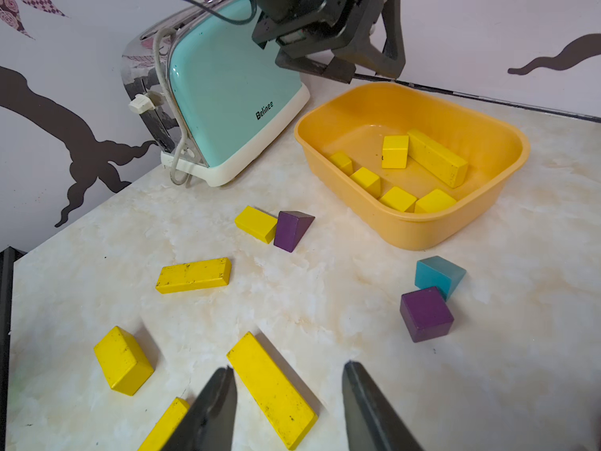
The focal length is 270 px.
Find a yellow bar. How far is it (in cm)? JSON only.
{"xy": [201, 274], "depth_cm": 31.9}
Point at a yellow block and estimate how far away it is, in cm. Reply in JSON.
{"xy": [289, 413], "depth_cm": 20.8}
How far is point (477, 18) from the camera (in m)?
0.396
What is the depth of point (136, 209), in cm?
46.8
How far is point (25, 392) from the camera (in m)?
0.298
